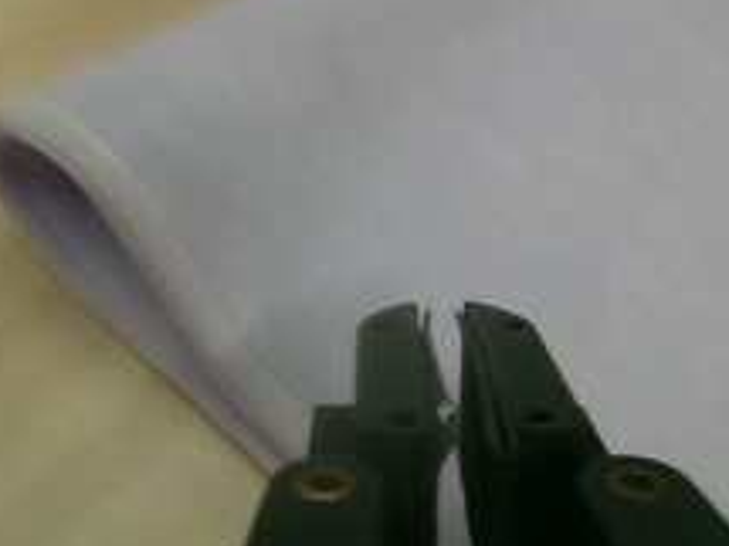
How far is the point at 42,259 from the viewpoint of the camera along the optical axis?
12.8cm

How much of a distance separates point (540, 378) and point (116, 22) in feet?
0.42

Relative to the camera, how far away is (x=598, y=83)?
0.20m

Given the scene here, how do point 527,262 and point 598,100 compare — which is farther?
point 598,100

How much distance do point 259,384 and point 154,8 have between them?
4.17 inches

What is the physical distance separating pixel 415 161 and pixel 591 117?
5.6 centimetres

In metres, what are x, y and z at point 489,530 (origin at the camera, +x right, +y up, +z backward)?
(0.014, -0.028, -0.079)

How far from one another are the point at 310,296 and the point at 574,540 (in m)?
0.07

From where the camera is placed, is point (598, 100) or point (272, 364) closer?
point (272, 364)

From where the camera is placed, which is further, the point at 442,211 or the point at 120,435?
the point at 442,211

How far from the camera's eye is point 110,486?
0.368 ft

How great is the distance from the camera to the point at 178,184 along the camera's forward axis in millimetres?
121

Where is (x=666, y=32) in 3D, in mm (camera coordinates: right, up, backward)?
(89, 71, -221)

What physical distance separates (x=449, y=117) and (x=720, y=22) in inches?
4.46

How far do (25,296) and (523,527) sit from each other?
3.66 inches

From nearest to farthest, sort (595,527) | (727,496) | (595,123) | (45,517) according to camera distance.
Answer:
(595,527) → (45,517) → (727,496) → (595,123)

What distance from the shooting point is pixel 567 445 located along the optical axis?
0.243 ft

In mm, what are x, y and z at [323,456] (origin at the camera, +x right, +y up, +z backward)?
(-4, -18, -73)

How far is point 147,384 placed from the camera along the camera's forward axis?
0.11m

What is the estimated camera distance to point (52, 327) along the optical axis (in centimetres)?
12.4

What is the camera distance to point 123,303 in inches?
4.23

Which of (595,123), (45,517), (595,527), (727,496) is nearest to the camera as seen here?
(595,527)

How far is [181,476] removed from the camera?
114 mm
